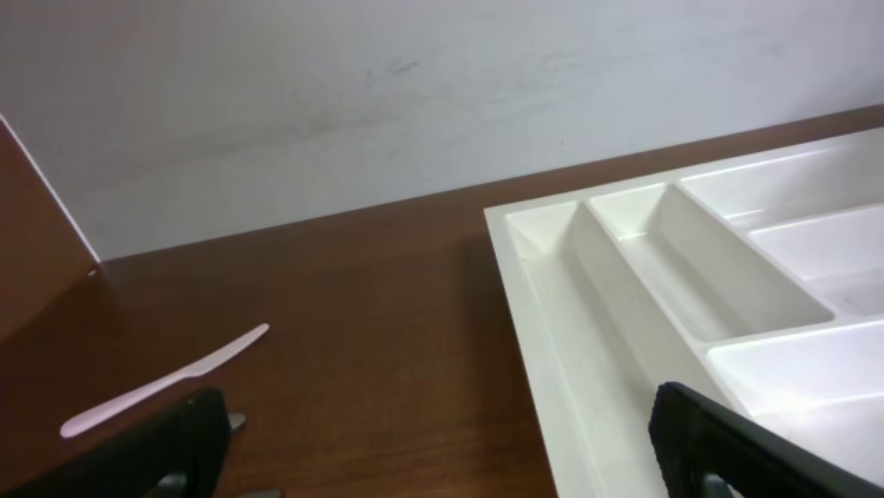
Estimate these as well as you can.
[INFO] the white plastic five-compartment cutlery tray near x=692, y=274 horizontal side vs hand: right
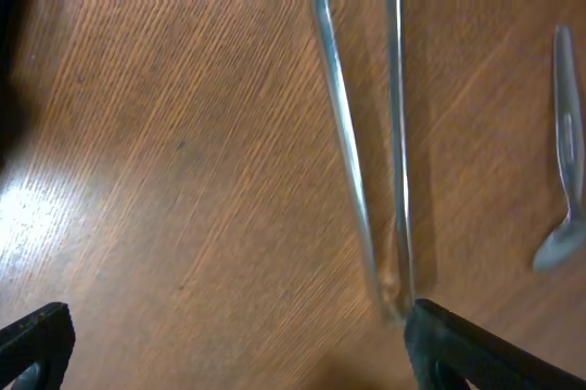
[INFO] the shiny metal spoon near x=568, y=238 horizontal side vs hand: right
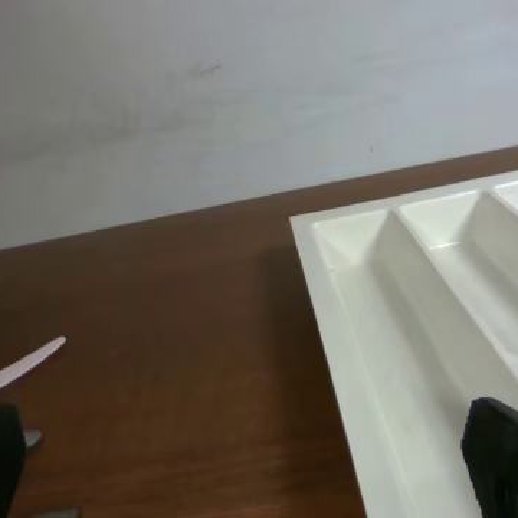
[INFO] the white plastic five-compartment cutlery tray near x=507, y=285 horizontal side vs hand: right
